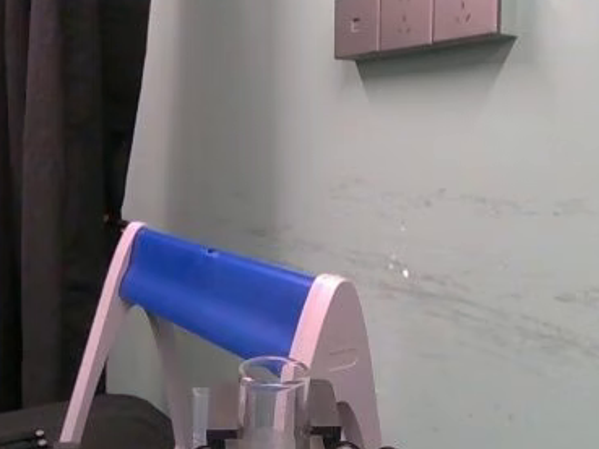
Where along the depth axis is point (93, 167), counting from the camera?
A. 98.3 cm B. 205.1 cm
A.
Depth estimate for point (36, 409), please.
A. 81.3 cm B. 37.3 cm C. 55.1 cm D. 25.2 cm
A.
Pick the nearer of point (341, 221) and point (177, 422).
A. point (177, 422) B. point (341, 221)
A.
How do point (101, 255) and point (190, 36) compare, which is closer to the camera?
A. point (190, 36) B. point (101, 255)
B.
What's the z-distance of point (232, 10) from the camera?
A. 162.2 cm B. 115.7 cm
B.
